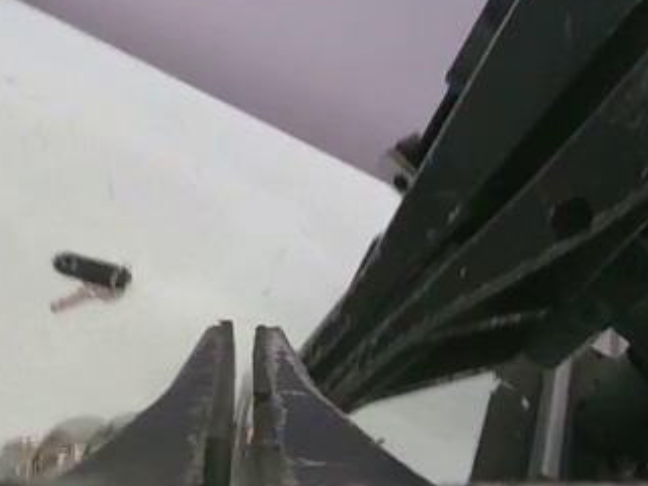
Comparing how far the spot at pixel (61, 355) and the spot at pixel (244, 185) are from the camera, the nearer is the spot at pixel (61, 355).
Comparing how far the spot at pixel (414, 237) and the spot at pixel (357, 19) are from the camera, the nearer is the spot at pixel (414, 237).
Comparing how far the spot at pixel (551, 21) and the spot at pixel (357, 154) are from the camera, the nearer is the spot at pixel (551, 21).
